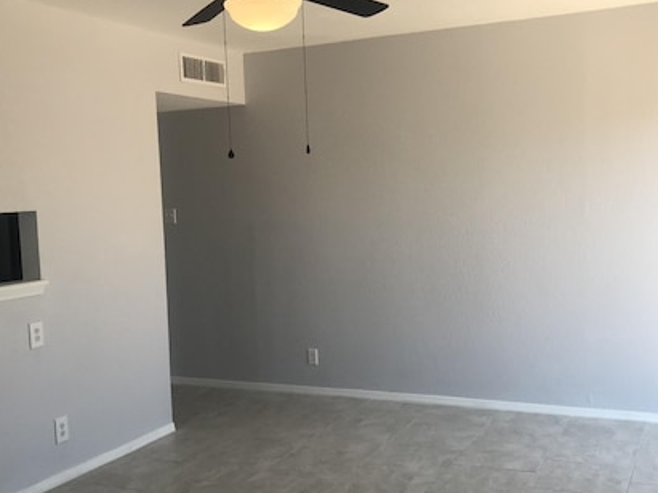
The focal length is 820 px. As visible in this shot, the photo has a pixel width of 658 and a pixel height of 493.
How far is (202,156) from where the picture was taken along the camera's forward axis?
19.6ft

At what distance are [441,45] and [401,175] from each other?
854 mm

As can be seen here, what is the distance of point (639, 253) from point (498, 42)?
152cm

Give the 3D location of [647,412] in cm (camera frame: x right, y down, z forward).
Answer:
(189, 98, 484)

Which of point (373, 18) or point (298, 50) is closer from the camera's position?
point (373, 18)

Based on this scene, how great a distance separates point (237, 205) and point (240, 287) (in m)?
0.60

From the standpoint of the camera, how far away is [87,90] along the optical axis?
4289 mm

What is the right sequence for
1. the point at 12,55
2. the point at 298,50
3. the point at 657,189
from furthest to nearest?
the point at 298,50, the point at 657,189, the point at 12,55

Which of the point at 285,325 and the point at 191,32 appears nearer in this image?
the point at 191,32

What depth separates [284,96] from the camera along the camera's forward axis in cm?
567

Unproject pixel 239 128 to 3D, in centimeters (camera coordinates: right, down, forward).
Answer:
(-64, -84, 583)

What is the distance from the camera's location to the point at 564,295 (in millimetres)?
4981

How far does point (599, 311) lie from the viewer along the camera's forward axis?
16.1ft

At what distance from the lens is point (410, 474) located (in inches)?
162

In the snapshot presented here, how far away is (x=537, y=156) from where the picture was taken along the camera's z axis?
498 centimetres

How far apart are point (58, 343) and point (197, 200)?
6.99 ft

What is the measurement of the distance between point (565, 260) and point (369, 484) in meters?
1.91

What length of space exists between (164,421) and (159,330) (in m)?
0.56

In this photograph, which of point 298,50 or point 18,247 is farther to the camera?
point 298,50

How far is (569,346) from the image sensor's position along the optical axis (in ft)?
16.4

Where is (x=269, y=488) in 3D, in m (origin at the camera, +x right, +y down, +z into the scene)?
(-0.29, 1.18, 3.96)

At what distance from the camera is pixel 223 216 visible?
5951 millimetres

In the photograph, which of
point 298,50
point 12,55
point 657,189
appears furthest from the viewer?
point 298,50
